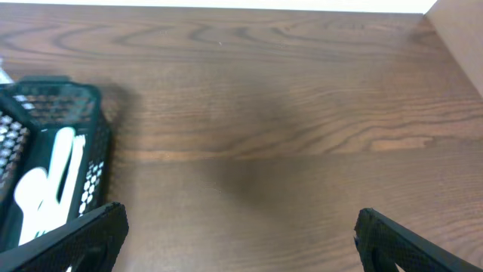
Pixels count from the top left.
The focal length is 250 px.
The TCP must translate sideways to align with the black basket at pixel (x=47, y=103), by 242 mm to the left.
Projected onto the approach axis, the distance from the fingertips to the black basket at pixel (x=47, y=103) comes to 220 mm.
